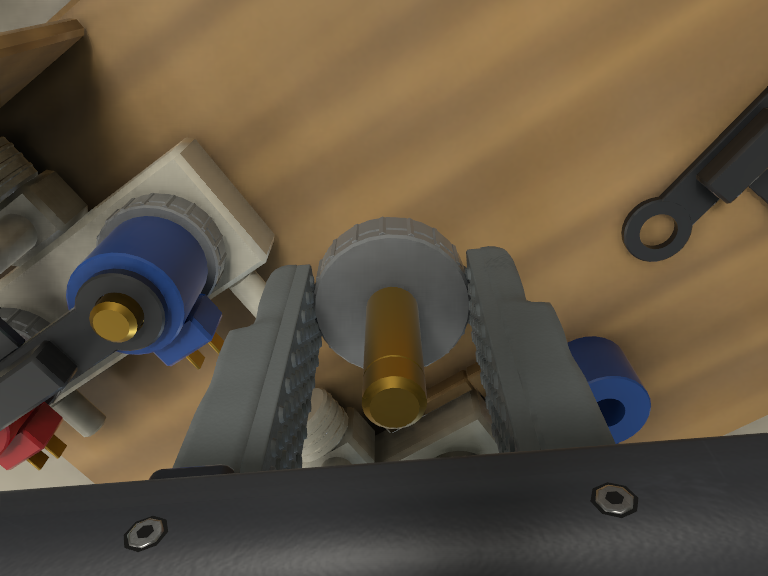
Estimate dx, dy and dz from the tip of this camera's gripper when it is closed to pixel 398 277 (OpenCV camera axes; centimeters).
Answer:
(0.1, -0.3, -1.2)

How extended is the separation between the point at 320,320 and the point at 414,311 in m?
0.03

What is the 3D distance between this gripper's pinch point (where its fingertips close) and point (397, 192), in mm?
73

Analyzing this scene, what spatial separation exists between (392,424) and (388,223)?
0.05 meters

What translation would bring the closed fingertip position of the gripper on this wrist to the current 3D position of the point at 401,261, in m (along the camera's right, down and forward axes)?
(0.002, -0.007, -0.014)

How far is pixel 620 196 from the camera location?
0.750ft

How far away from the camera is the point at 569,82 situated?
211 millimetres

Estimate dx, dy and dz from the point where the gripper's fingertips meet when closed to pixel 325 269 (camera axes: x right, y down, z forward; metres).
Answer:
(-0.016, -0.005, -0.013)

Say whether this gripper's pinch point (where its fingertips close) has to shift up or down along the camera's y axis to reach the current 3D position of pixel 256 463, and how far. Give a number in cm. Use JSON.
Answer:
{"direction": "down", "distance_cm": 2.6}

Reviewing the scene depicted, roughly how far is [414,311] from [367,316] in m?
0.01

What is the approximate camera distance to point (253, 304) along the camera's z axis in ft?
0.74

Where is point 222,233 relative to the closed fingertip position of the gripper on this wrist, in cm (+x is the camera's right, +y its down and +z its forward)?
(-5.5, -1.9, 4.8)

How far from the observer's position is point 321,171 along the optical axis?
0.23 m

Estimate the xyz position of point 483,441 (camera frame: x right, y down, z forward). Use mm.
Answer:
(38, 59, 251)

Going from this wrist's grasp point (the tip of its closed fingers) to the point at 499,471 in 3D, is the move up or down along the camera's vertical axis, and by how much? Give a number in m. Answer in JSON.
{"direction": "down", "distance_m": 0.020}

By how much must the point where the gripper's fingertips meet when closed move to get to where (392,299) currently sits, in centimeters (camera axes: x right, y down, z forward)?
(0.0, 0.2, -1.7)

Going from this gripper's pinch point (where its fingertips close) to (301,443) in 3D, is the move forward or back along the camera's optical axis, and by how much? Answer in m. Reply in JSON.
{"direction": "back", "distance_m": 0.039}

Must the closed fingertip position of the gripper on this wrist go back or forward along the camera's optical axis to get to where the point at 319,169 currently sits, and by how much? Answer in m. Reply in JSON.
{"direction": "forward", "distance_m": 0.060}

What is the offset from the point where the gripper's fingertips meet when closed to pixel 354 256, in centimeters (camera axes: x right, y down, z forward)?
(-0.9, -0.8, -1.5)

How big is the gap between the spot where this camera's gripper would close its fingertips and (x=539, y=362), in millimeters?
59
